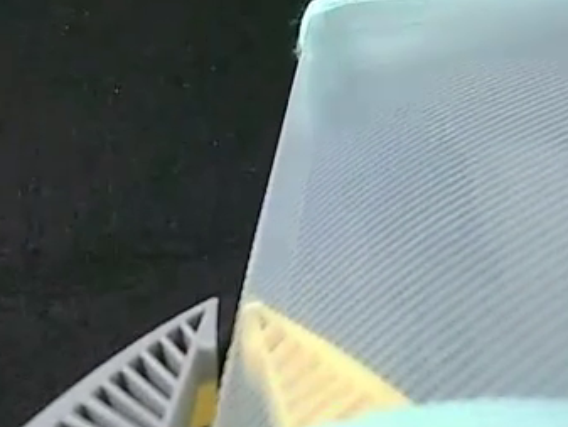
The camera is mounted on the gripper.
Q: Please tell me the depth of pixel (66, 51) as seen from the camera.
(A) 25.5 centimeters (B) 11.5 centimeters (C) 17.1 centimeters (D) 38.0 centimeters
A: A
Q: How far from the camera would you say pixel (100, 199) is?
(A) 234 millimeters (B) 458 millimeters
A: A
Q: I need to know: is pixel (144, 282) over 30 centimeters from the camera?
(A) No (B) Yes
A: A
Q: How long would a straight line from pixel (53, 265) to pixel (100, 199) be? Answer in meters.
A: 0.024 meters.
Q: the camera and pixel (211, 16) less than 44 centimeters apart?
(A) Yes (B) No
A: A
